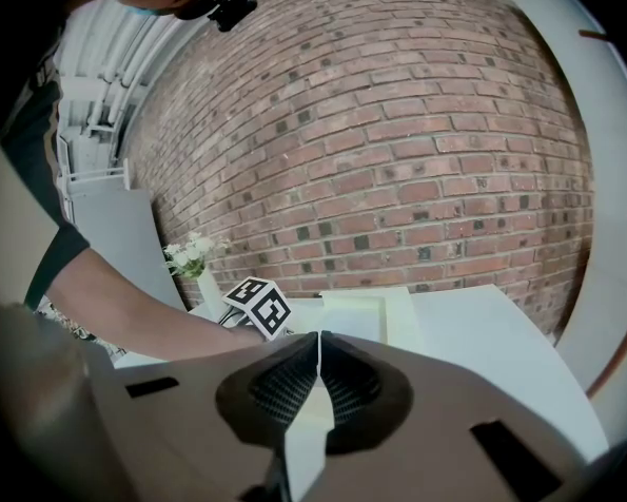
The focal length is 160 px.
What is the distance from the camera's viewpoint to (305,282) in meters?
0.553

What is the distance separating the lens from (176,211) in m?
0.727

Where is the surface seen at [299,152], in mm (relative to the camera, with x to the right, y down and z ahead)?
(-43, -292, 430)

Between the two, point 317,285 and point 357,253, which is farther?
point 317,285

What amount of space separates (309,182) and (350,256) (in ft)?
0.829

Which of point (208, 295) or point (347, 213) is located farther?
point (208, 295)

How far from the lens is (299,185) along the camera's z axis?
0.462 m

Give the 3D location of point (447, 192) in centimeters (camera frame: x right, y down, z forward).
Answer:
(34.7, -15.5, 32.4)

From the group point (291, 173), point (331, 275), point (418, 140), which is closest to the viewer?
point (418, 140)

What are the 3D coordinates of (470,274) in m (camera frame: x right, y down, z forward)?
(0.465, 0.071, 0.348)

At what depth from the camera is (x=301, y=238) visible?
51.0 centimetres

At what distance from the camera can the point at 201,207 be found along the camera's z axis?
639 millimetres

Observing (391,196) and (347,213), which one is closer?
(391,196)

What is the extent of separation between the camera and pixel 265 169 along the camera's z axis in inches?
19.01

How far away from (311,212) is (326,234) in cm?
8.0

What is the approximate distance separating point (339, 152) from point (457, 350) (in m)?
0.543

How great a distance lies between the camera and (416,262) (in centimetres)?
40.3

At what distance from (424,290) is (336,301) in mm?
272

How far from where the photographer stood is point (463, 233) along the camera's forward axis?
333 mm

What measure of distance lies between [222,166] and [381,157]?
56.6 cm

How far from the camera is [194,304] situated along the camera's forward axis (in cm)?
91.5

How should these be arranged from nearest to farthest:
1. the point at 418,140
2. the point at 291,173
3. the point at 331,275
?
the point at 418,140 < the point at 291,173 < the point at 331,275

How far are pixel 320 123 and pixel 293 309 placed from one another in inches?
22.33
